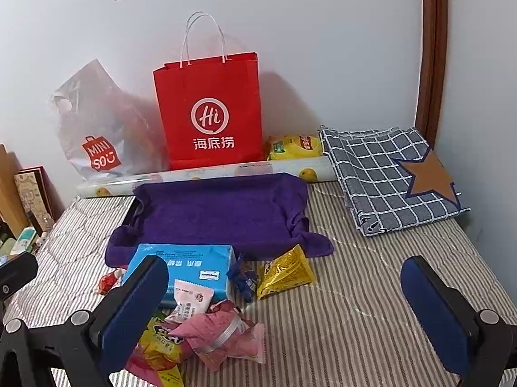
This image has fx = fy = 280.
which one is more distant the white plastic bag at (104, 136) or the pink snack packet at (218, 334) the white plastic bag
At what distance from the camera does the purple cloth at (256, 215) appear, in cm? about 53.1 centimetres
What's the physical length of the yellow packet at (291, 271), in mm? about 70 millimetres
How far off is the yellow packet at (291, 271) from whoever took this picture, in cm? about 37.6 centimetres
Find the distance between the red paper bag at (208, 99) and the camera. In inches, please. about 22.1 inches
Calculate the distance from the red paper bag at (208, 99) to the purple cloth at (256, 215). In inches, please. about 10.4 inches
